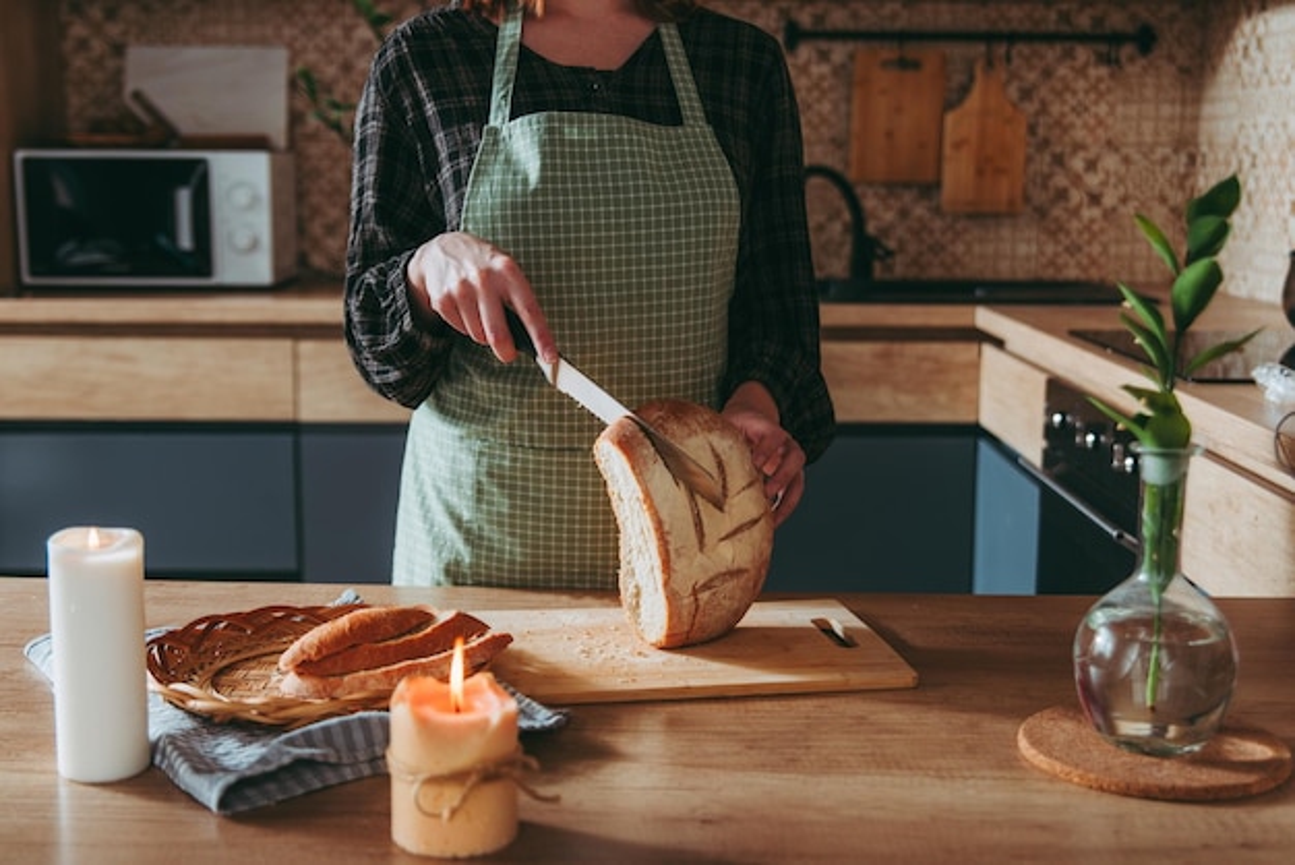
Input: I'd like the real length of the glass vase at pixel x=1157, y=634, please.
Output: roughly 0.7 feet
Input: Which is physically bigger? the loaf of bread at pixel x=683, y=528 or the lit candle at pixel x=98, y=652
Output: the loaf of bread
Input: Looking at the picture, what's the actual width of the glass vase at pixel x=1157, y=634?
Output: roughly 0.4 feet
